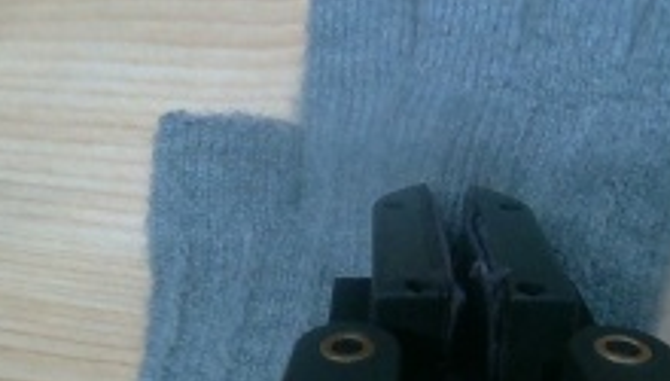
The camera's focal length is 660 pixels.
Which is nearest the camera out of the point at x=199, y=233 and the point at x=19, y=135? the point at x=199, y=233
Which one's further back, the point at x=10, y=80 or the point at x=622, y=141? the point at x=10, y=80
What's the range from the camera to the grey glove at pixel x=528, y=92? 0.10m
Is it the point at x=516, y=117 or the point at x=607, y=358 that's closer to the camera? the point at x=607, y=358
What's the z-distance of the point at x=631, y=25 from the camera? 0.11m
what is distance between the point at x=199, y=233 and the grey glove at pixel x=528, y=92 0.06m
